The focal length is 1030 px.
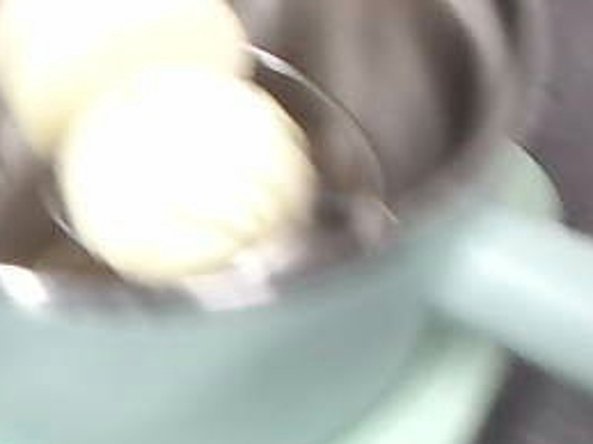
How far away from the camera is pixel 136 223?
0.228 metres

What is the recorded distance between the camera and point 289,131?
0.243 meters

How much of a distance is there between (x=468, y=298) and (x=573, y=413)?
132mm

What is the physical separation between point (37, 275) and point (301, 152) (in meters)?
0.085

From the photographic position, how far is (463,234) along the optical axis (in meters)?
0.217

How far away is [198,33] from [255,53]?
0.024 meters

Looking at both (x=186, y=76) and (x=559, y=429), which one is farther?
(x=559, y=429)

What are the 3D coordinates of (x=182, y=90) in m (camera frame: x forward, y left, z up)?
(0.240, 0.026, 0.030)

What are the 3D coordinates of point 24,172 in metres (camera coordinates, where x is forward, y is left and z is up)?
(0.259, 0.069, 0.013)

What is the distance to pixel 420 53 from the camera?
0.814ft

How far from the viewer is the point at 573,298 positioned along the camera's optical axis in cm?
21.3

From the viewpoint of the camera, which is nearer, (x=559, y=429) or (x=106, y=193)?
(x=106, y=193)

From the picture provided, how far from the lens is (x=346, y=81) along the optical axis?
26.6cm

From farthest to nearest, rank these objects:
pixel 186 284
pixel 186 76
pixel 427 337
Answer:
1. pixel 427 337
2. pixel 186 76
3. pixel 186 284

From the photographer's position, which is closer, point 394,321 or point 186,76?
point 394,321

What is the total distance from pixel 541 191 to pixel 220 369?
145 millimetres

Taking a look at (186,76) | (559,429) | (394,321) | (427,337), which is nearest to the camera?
(394,321)

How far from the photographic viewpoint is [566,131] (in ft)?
1.371

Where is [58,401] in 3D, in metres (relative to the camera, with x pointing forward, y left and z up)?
(0.209, 0.049, -0.037)

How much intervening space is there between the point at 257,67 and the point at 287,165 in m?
0.046

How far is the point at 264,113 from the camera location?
0.788 ft

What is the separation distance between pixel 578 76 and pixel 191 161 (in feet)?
0.825

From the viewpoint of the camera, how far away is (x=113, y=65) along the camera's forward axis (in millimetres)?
250
